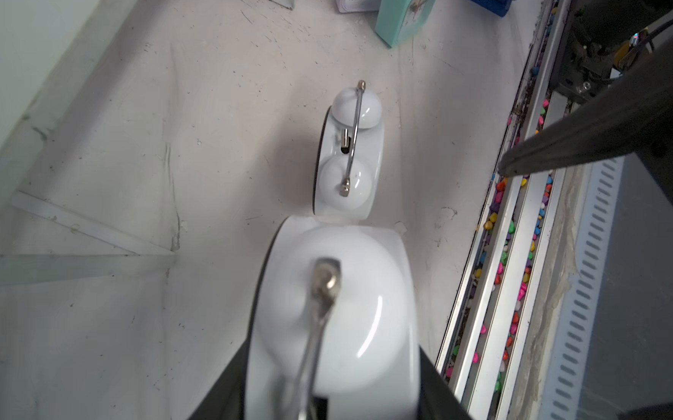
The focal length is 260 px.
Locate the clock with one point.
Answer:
(330, 324)

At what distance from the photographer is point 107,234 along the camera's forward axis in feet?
0.743

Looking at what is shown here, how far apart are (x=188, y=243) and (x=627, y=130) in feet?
0.965

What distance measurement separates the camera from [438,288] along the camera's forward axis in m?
0.266

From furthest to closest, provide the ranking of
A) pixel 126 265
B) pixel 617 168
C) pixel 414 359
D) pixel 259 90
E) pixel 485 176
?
pixel 617 168 > pixel 485 176 > pixel 259 90 > pixel 126 265 > pixel 414 359

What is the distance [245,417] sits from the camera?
0.063 metres

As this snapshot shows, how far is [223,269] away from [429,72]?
0.305m

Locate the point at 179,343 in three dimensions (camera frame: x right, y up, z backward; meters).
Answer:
(-0.136, -0.109, -0.224)

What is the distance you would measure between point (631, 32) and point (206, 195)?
0.497 meters

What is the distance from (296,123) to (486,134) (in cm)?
22.2

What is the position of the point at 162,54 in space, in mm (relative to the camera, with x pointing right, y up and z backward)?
(-179, 150, -257)

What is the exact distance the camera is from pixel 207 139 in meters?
0.252

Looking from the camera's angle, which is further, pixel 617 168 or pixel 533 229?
pixel 617 168

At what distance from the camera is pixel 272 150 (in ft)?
0.854

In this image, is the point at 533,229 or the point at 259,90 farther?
the point at 533,229

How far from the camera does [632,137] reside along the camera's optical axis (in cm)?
11.2

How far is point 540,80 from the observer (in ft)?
1.061

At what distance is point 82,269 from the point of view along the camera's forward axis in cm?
22.0
